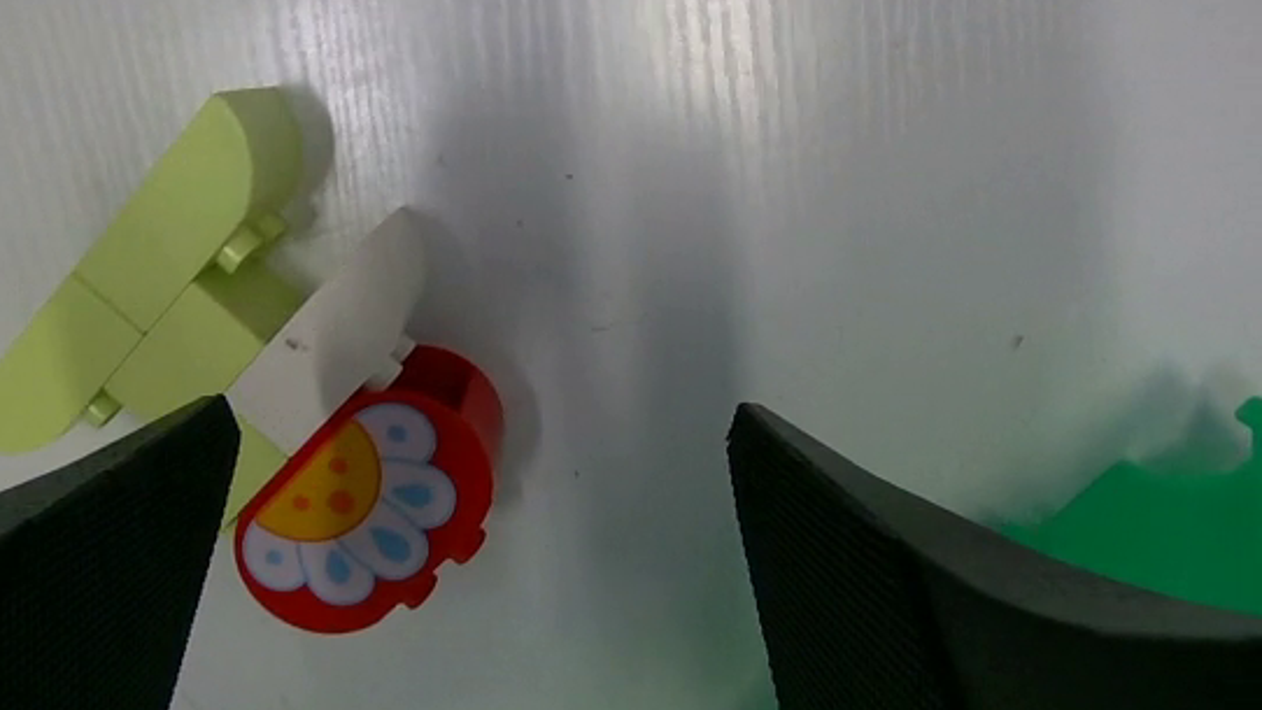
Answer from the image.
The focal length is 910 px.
For the quickest grab of the flower @ (366, 494), should the gripper parked at the left or right edge of the picture be used? Answer: left
On a centred gripper, which side is a bumper pad against the flower @ (366, 494) least needed, right or left? Answer: right
